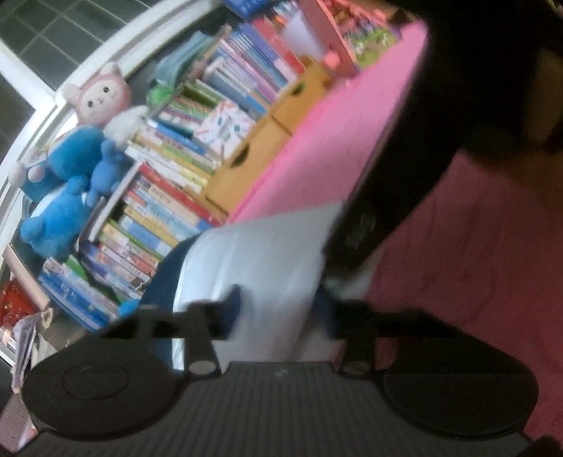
1. Distance from pixel x=285, y=123 to pixel x=323, y=2? (Unit: inches)
12.3 inches
2. I'm wondering how far pixel x=375, y=327 is from pixel x=321, y=37. (Unit: inches)
26.4 inches
3. Which is the closer of the two, pixel x=410, y=429 or pixel x=375, y=327?
pixel x=410, y=429
4. What distance is pixel x=323, y=2 from the camera at? (Unit: inches)
16.4 inches
5. Say the depth of pixel x=321, y=37. (Unit: inches)
20.5 inches
6. Nearer to camera: pixel x=285, y=123, or pixel x=455, y=359?
pixel x=455, y=359
7. How far back from the lens is pixel x=219, y=213? (Unit: inches)
20.6 inches
